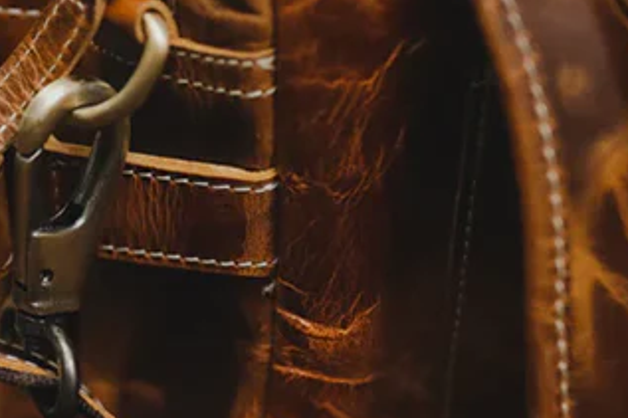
<question>If I'm looking through this camera, how far away is the metal d-ring at 135,78? (Unit: cm)</question>
<answer>43 cm</answer>
